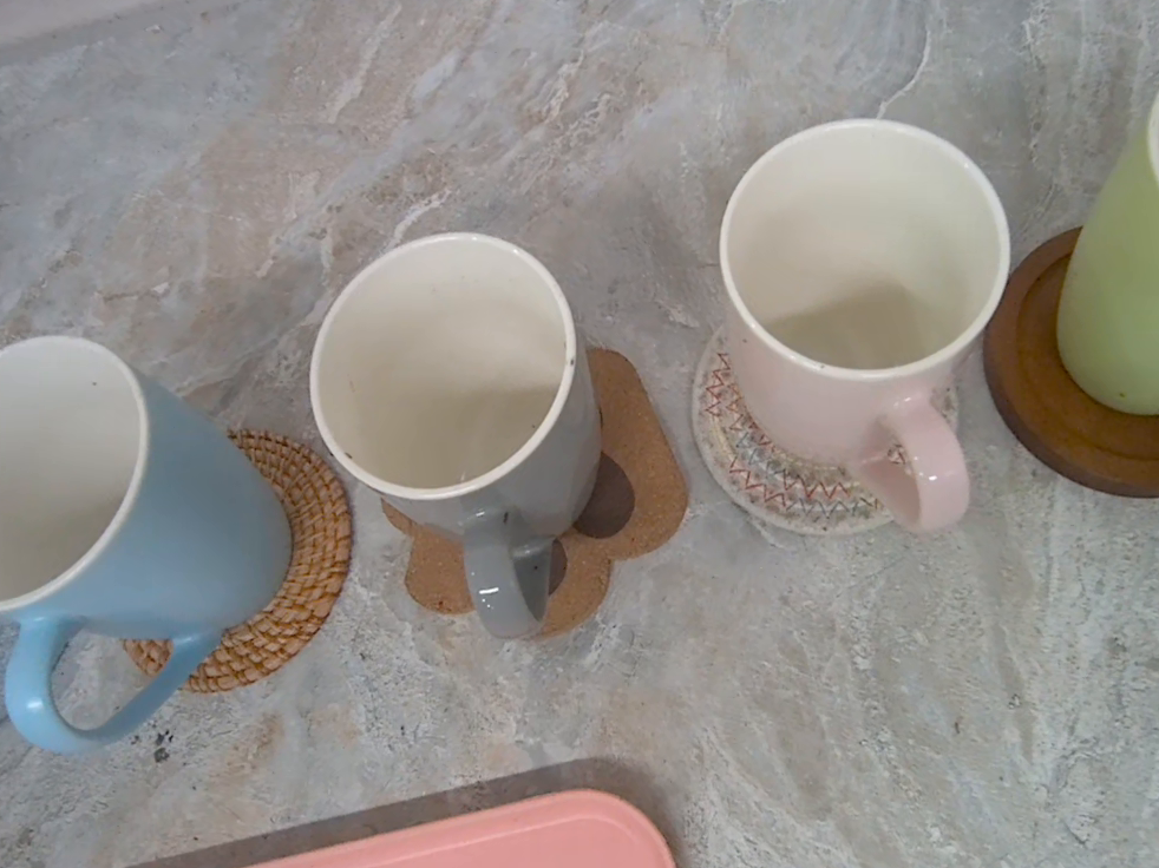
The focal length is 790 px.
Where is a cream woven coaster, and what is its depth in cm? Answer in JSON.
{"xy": [785, 490], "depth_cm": 31.8}
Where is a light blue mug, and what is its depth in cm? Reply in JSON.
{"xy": [74, 475], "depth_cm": 28.6}
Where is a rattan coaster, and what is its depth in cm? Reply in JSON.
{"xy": [307, 565], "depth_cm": 33.5}
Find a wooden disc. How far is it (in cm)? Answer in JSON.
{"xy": [1081, 442], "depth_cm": 30.4}
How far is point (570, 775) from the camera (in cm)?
30.2
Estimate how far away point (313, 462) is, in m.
0.349
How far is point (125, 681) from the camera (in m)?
0.336
